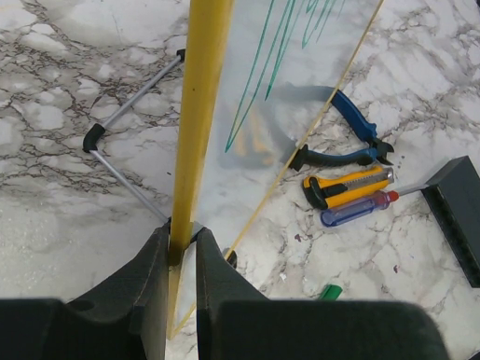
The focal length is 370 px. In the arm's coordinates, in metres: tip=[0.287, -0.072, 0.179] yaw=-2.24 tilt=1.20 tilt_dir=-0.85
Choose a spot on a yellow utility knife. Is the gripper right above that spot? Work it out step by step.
Yellow utility knife: at (324, 193)
Where the gripper would land: (103, 267)
Error right in the image: about 0.223 m
Error up in the image: about 0.084 m
Image right, in the arm's axes = (cos(yaw), sin(yaw)) = (cos(-2.24), sin(-2.24)) = (-0.620, -0.784)
Image up, in the arm's axes = (-sin(yaw), cos(yaw)) = (0.784, -0.620)
Move = error right * image right + error up * image up = 0.223 * (-0.620, -0.784) + 0.084 * (0.784, -0.620) = (-0.072, -0.227) m
Goal = tip + move = (0.287, -0.072) + (-0.072, -0.227) = (0.215, -0.299) m
Distance to move = sqrt((-0.072)^2 + (-0.227)^2) = 0.238 m
Lined up (within 0.02 m)? 0.238 >= 0.02, so no
